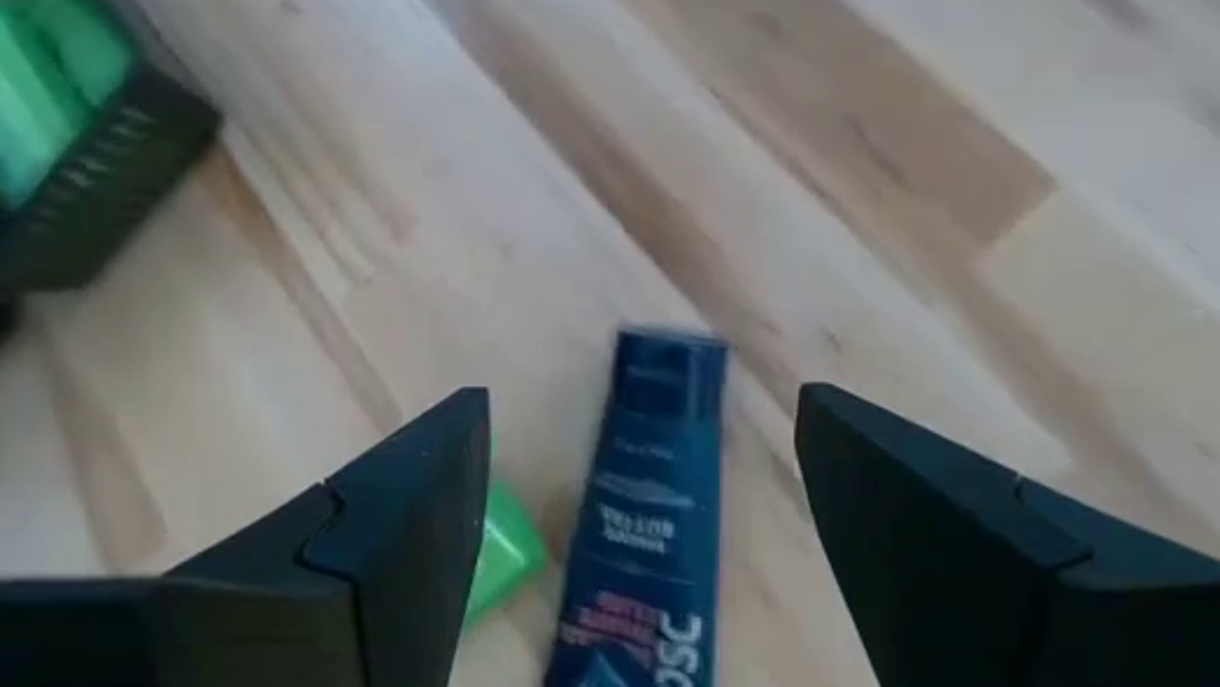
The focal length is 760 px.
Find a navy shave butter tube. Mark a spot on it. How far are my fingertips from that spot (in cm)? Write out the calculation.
Where the fingertips would meet: at (659, 411), depth: about 10.9 cm
Navy shave butter tube: at (646, 550), depth: about 18.6 cm
Forward = object depth - fingertip depth = 18.6 - 10.9 = 7.7 cm
Right of the fingertips: about 0.4 cm
Down from the fingertips: about 4.7 cm
Total distance = sqrt(forward^2 + right^2 + down^2) = sqrt(7.7^2 + 0.4^2 + 4.7^2) = 9.0 cm
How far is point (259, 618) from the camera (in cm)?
4.4
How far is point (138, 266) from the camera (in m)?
0.277
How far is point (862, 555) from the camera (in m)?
0.086
